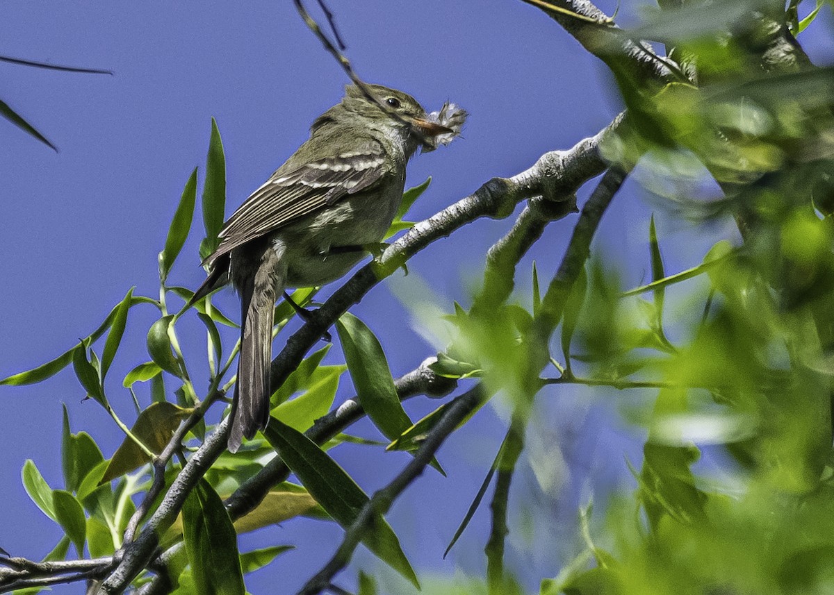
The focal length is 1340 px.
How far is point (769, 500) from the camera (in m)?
0.239
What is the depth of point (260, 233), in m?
0.544
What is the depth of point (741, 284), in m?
0.244
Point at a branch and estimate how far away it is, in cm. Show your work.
Pixel: (342, 300)
Edge pixels: (100, 588), (617, 121)
Size in pixels = √((617 - 100)² + (588 - 121)²) = 697 px
Physical size ≈ 21.3 cm
Depth = focal length · physical size / size in pixels = 1340 · 21.3 / 697 = 40.9 cm
